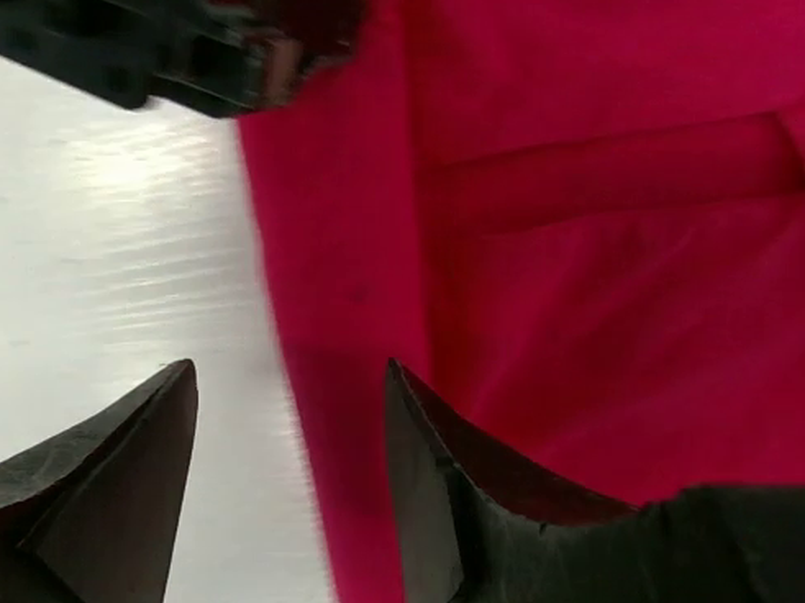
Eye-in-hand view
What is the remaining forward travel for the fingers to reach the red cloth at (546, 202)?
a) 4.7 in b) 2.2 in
b
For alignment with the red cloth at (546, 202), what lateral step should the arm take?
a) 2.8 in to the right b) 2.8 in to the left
a
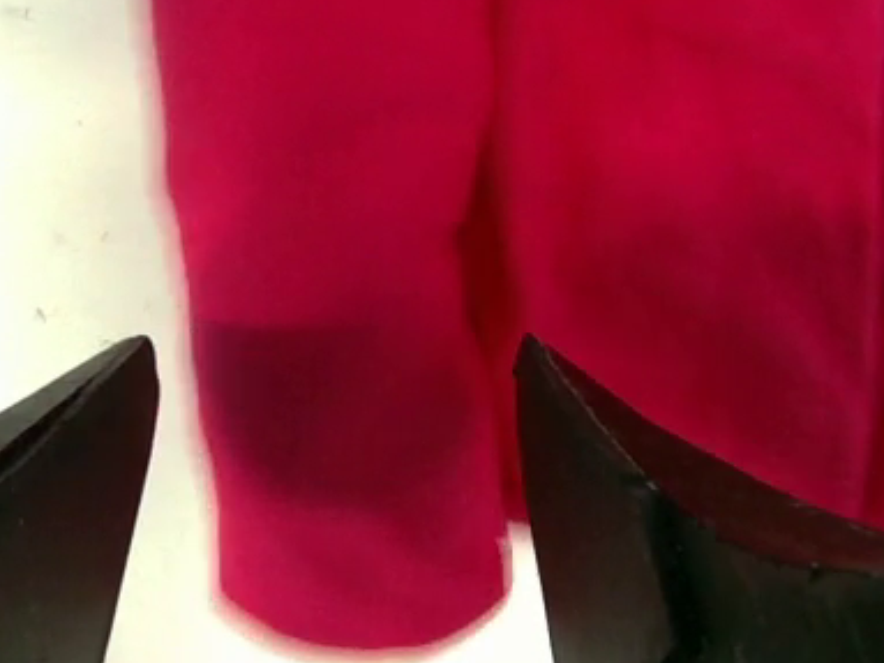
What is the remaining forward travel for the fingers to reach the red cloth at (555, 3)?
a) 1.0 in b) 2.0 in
b
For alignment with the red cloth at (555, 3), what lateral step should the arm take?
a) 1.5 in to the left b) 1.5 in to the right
b
